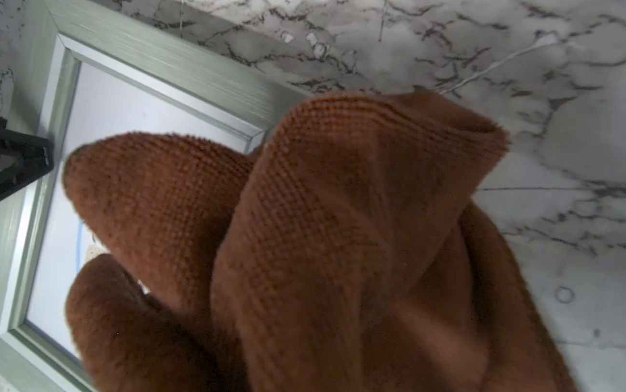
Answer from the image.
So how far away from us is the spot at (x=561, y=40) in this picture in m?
0.112 metres
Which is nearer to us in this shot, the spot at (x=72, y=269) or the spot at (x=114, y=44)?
The spot at (x=114, y=44)
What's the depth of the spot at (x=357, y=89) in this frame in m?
0.126 metres
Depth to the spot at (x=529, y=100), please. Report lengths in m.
0.116 metres
